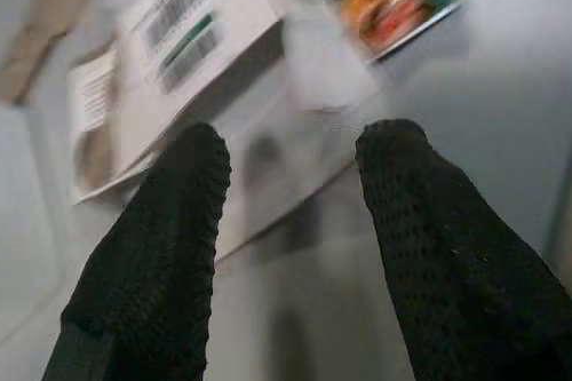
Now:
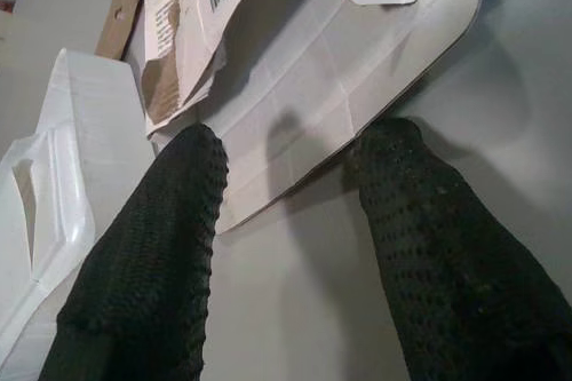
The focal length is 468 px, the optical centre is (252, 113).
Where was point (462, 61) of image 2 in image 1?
hidden
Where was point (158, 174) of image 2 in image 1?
on the gripper
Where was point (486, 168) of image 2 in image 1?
hidden
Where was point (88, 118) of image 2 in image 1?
out of view
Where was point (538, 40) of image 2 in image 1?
hidden
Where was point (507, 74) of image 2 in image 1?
hidden
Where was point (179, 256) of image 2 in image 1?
on the gripper
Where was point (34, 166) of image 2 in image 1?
out of view
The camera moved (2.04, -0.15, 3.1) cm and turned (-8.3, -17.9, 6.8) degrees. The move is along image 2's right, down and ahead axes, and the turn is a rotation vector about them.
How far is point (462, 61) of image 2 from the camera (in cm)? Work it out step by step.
Same point in image 1: hidden, so can't triangulate
Depth: about 9.3 cm
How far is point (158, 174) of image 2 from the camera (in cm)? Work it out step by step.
Same point in image 1: it moves with the camera, so can't triangulate
Depth: about 7.8 cm
